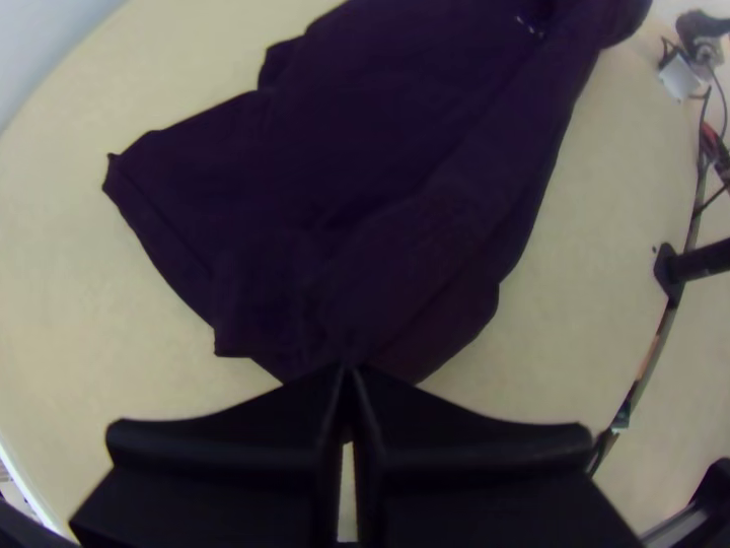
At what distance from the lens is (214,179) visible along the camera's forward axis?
22.7 centimetres

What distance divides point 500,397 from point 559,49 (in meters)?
0.320

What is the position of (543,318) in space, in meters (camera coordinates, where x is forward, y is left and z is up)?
(0.243, -0.138, -0.033)

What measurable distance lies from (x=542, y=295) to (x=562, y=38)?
0.260m

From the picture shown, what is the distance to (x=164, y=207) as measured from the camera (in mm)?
222

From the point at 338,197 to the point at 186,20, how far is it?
0.317m

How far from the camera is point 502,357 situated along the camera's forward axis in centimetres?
23.6

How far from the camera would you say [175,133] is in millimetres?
227

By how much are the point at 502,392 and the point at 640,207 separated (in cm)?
23.7

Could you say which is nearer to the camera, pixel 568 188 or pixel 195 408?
pixel 195 408

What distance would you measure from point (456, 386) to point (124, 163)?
0.310 metres

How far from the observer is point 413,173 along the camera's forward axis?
23.3 cm

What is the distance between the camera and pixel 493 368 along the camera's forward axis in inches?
9.23

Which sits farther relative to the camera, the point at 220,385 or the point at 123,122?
the point at 123,122

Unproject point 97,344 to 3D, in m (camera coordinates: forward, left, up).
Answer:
(0.223, 0.220, -0.058)

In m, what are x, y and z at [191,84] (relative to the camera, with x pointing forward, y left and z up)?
(0.270, 0.164, 0.183)

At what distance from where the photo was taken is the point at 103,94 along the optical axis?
0.881 feet

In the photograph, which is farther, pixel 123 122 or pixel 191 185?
pixel 123 122

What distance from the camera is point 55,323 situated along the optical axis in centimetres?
22.3

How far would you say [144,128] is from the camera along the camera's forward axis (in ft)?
0.854

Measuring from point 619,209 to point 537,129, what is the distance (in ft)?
0.391
